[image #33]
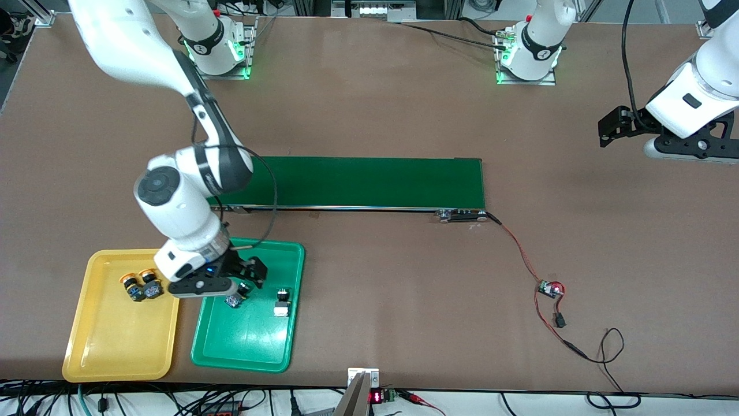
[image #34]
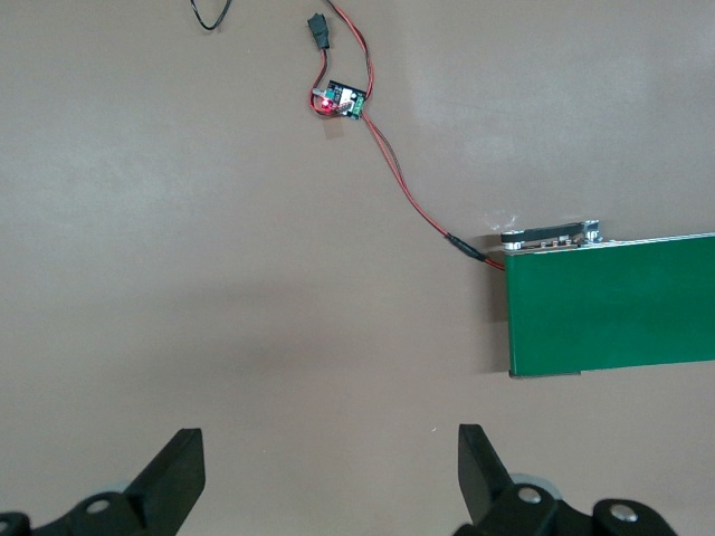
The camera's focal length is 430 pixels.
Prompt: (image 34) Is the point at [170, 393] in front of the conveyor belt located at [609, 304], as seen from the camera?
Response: no

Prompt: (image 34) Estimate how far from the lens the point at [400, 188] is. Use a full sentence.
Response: The point at [400, 188] lies at roughly 55.9 cm from the camera.

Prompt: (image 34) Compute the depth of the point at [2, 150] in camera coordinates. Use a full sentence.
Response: The estimated depth of the point at [2, 150] from the camera is 58.0 cm.

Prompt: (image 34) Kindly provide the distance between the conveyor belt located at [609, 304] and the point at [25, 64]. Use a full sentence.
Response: From the conveyor belt located at [609, 304] to the point at [25, 64] it is 78.9 cm.

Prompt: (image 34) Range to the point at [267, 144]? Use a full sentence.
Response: The distance from the camera to the point at [267, 144] is 55.9 cm.

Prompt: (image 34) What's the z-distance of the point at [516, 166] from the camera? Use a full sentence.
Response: As far as I can tell, the point at [516, 166] is 54.6 cm from the camera.

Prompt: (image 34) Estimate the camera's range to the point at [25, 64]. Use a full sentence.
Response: From the lens, the point at [25, 64] is about 55.9 cm away.

